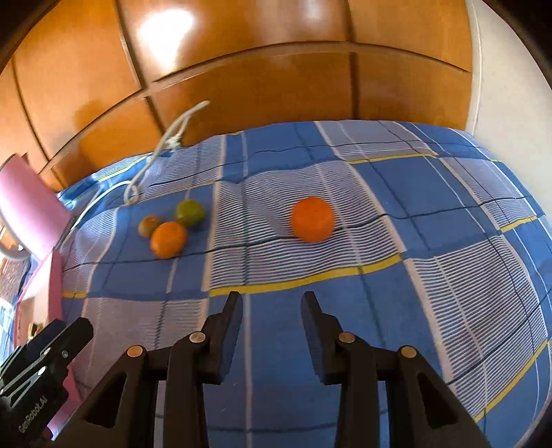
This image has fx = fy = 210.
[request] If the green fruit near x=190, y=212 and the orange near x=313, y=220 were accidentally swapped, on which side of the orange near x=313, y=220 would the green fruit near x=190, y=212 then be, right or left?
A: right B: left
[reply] A: right
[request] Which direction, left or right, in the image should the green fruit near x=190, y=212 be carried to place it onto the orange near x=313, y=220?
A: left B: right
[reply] B: right
